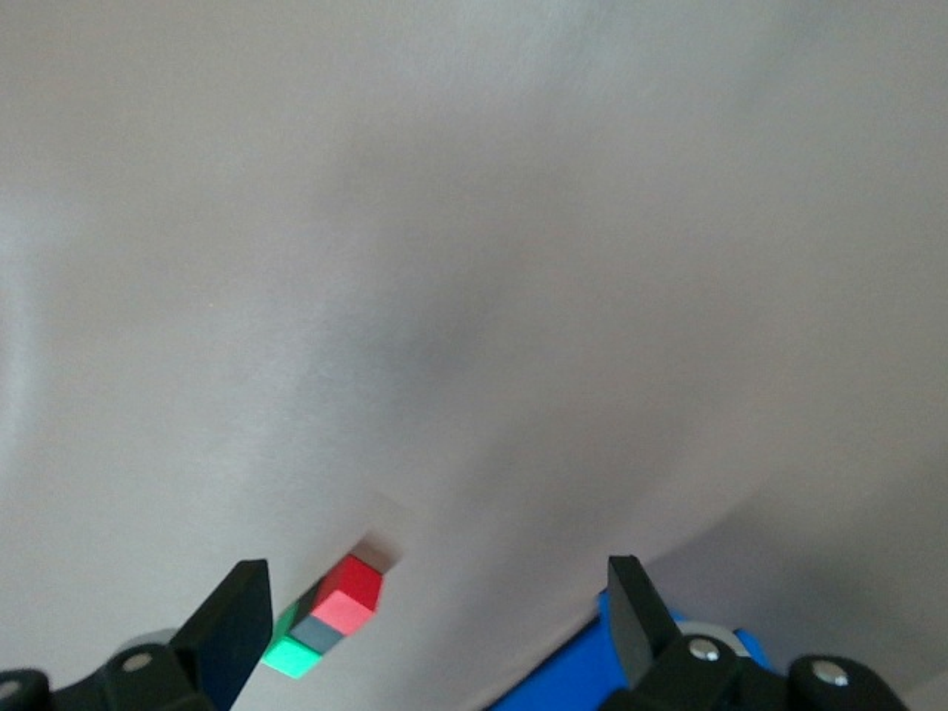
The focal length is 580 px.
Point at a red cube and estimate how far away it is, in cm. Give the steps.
Pixel: (347, 599)
Edges: (325, 581), (375, 611)
Apparent size = sqrt((375 - 325)^2 + (611 - 581)^2) = 58 px
Actual size ≈ 4.4 cm
Depth = focal length * actual size / apparent size = 580 * 4.4 / 58 = 44.0 cm
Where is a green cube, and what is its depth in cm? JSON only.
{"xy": [291, 658], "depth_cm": 43.8}
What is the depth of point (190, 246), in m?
0.336
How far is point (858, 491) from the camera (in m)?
0.401
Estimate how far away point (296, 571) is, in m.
0.448
